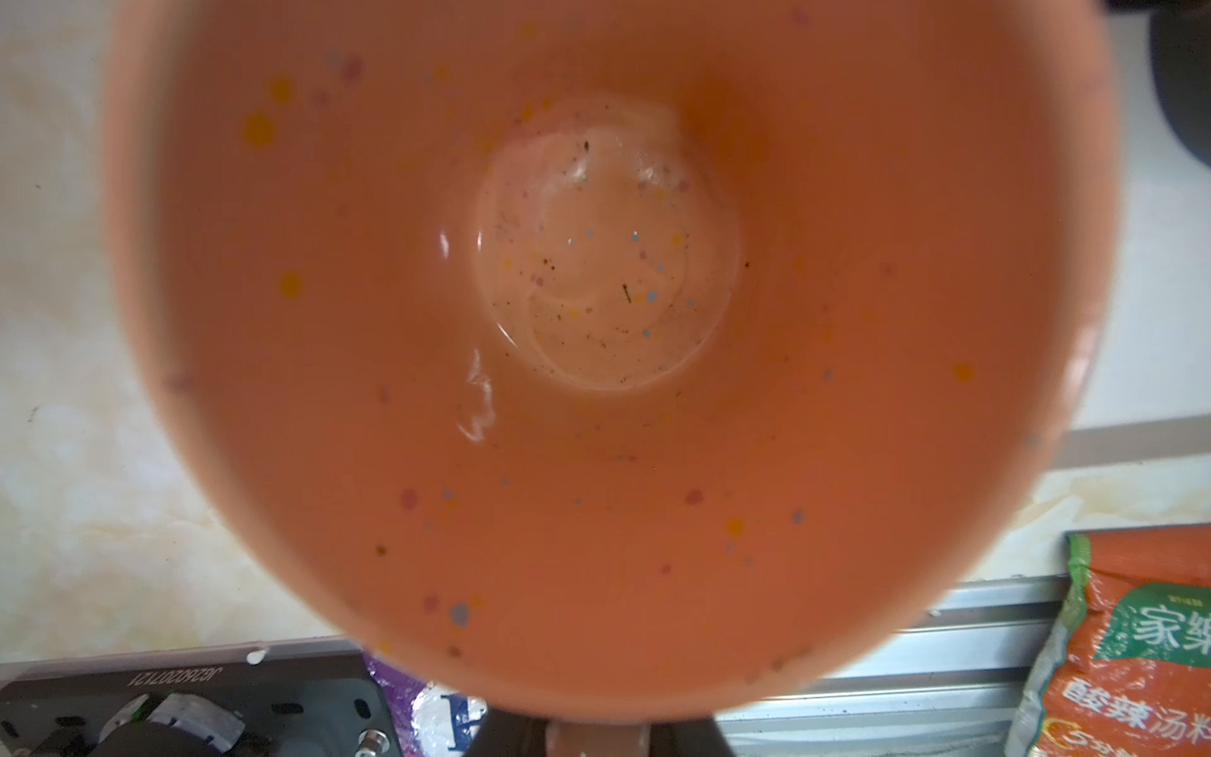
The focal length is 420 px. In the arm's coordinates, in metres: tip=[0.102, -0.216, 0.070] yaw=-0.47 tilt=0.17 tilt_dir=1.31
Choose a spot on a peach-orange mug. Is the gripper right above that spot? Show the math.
Peach-orange mug: at (612, 308)
Where the gripper would land: (604, 468)
Gap right in the picture ≈ 0.002 m
Gap up in the picture ≈ 0.056 m
Picture right, in the arm's axes = (cos(yaw), sin(yaw)) = (cos(-0.47), sin(-0.47)) = (0.892, -0.453)
Picture up, in the arm's axes = (-sin(yaw), cos(yaw)) = (0.453, 0.892)
Move = gap right × picture right + gap up × picture up = 0.002 × (0.892, -0.453) + 0.056 × (0.453, 0.892) = (0.027, 0.049) m
Goal = tip + move = (0.102, -0.216) + (0.027, 0.049) = (0.129, -0.167) m
Length of the move = √(0.027² + 0.049²) = 0.056 m
Lined up (within 0.02 m)? 0.056 ≥ 0.02, so no
